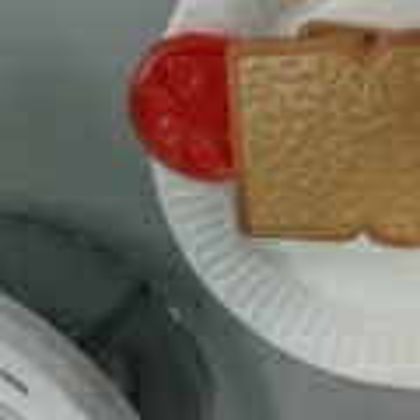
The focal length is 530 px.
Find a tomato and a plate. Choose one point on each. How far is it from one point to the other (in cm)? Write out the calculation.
Tomato: at (180, 92), depth ~ 23.1 cm
Plate: at (351, 309), depth ~ 26.6 cm
Difference across the image ~ 13.0 cm
Depth difference = 26.6 - 23.1 = 3.5 cm
Distance = sqrt(difference across the image**2 + depth difference**2) = sqrt(13.0**2 + 3.5**2) = 13.5 cm
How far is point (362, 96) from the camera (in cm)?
19.6
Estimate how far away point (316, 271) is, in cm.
26.7
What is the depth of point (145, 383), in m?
0.33
